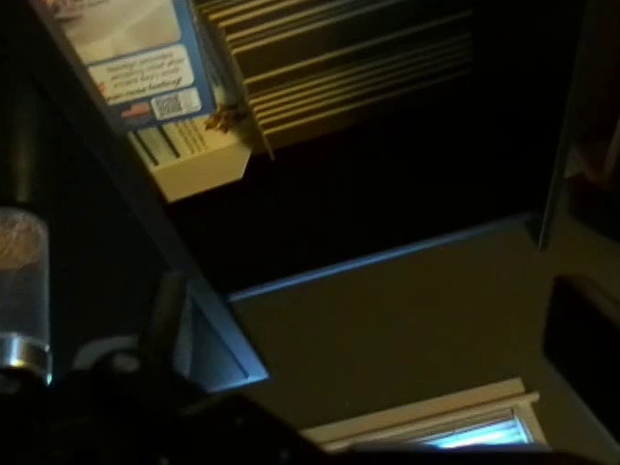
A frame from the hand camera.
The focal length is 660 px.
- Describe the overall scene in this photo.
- The view is dim and tilted, showing a dark shelf or cubby that holds a printed box and a row of thin, tan-edged items. A clear cylinder with brownish contents is at the left edge, and dark, blurry shapes fill the bottom. Part of a bright window with a light-coloured frame shows at the lower right, set in a plain wall.
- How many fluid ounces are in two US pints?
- 32 fluid ounces
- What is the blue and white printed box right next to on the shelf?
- A row of thin, upright, tan-edged items
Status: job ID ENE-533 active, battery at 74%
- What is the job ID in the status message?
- The job ID is ENE-533.
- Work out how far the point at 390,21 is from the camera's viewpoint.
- 52 centimeters
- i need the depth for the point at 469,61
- 57 centimeters
